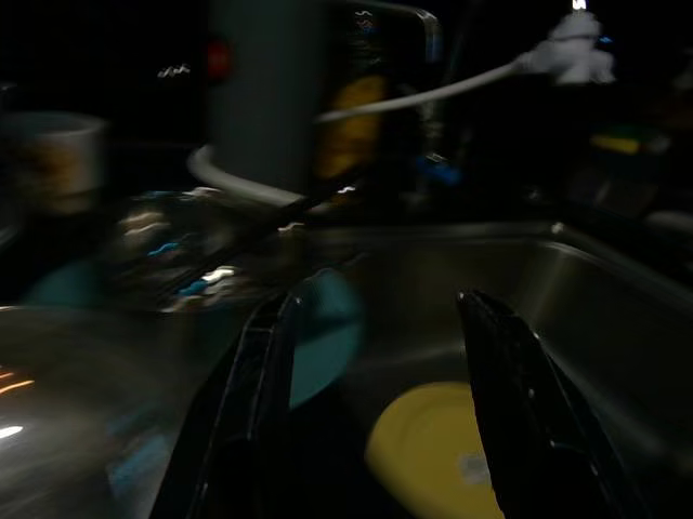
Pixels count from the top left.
Prompt: depth of pixel [418, 208]
(Unit: millimeters) No need to be exact. Answer in a sentence.
Response: In this image, the depth of pixel [418, 208] is roughly 643 mm.

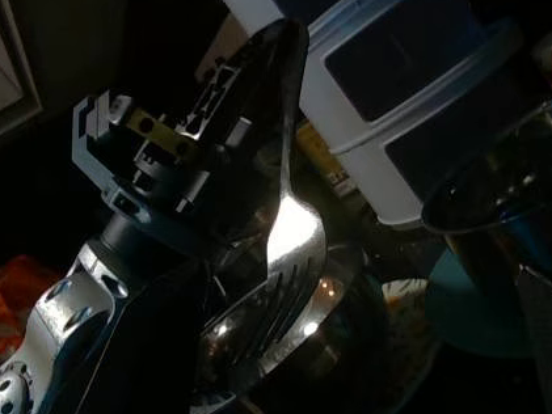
Prompt: depth of pixel [118, 336]
(Unit: millimeters) No need to be exact. Answer in a sentence.
Response: In this image, the depth of pixel [118, 336] is roughly 80 mm.

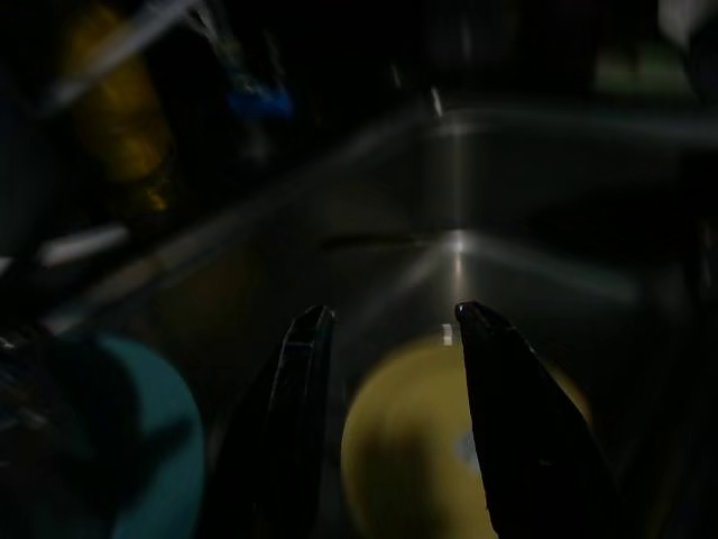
Prompt: depth of pixel [356, 459]
(Unit: millimeters) No need to be exact. Answer in a sentence.
Response: In this image, the depth of pixel [356, 459] is roughly 383 mm.

